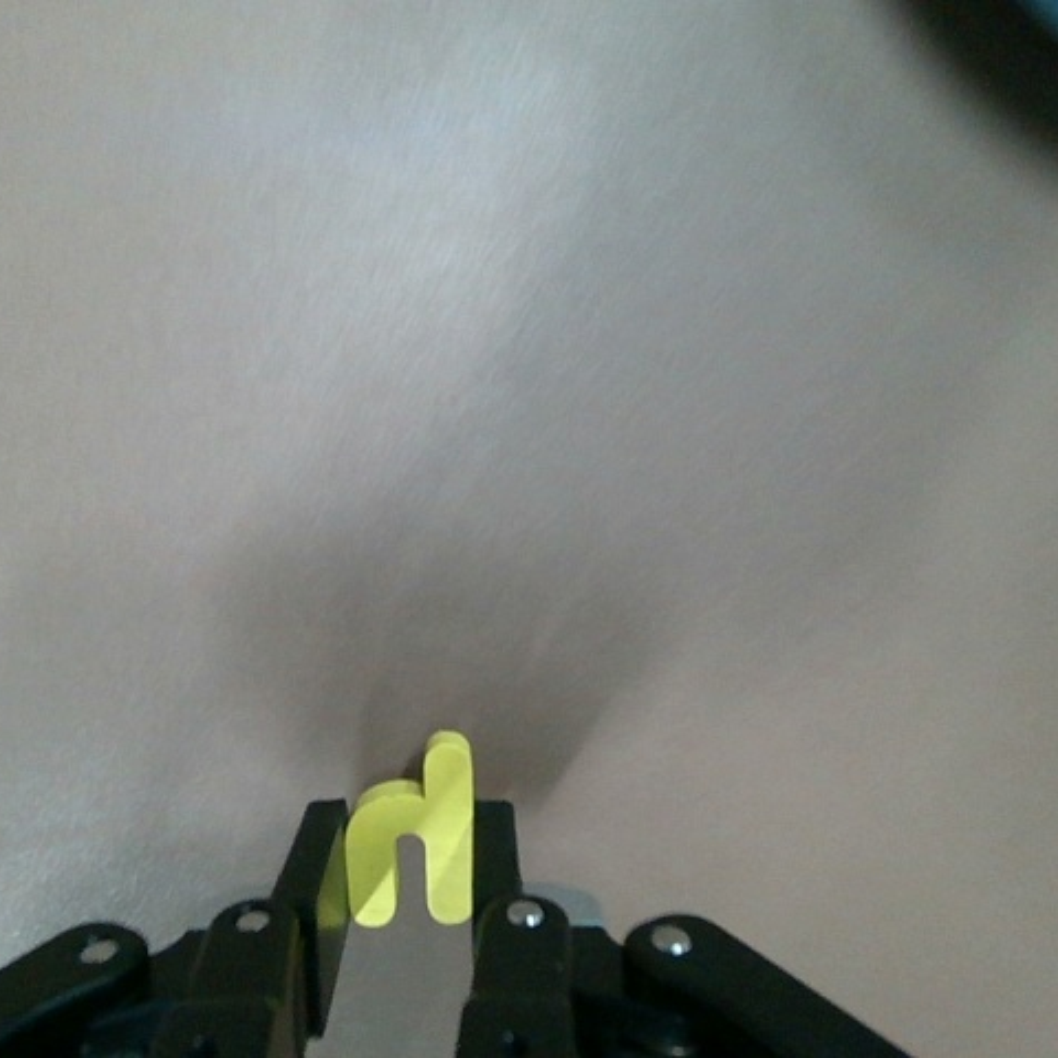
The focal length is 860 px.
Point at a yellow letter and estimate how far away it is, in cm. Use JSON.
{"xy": [433, 810], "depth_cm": 14.9}
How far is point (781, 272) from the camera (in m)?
0.18
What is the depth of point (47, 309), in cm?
16.3
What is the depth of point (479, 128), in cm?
16.9
